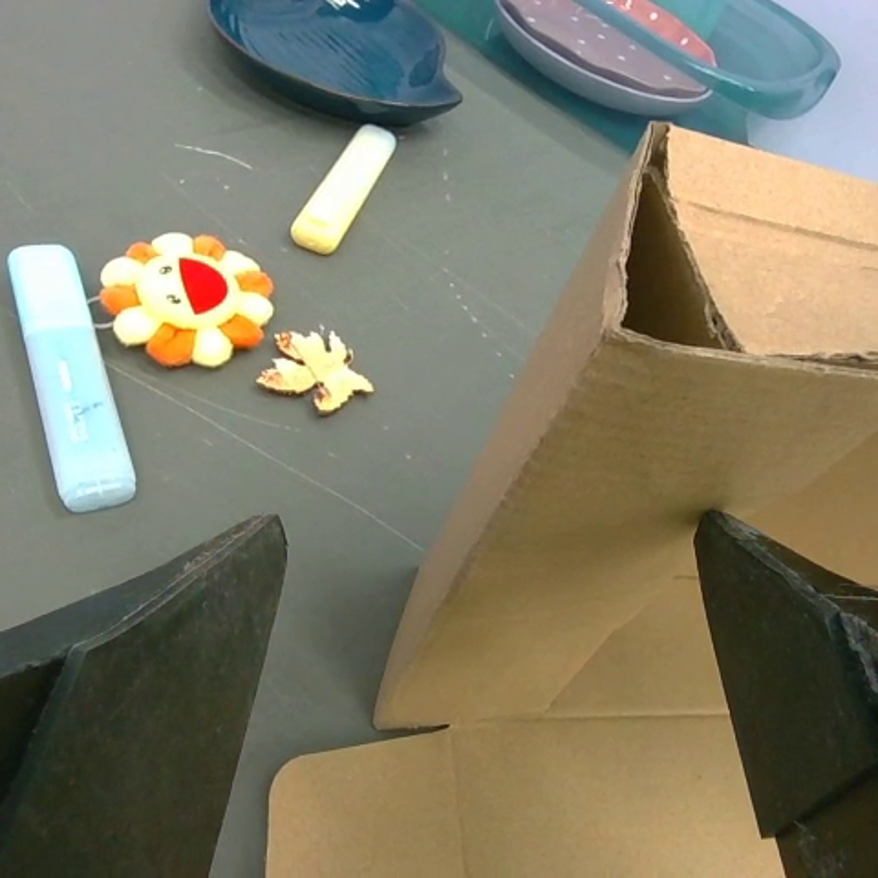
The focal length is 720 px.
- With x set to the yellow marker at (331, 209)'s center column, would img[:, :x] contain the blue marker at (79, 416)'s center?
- Yes.
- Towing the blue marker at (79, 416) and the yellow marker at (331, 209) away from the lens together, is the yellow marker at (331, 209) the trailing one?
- No.
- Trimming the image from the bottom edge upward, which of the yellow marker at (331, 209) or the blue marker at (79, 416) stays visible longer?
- The yellow marker.
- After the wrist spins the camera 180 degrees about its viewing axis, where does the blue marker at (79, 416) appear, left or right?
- Right.
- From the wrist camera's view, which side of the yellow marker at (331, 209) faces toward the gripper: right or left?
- Right.
